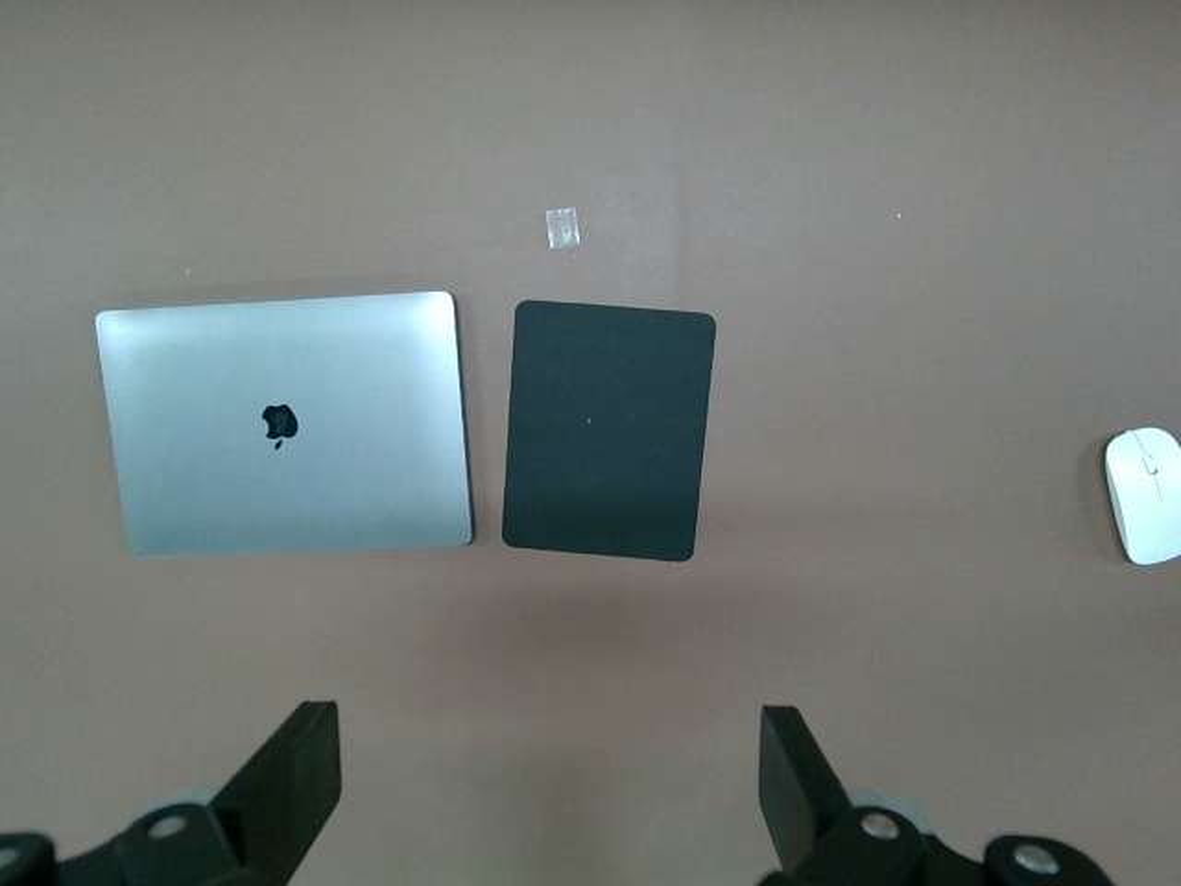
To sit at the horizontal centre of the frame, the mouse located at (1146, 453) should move left.
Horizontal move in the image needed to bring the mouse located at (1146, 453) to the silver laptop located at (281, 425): left.
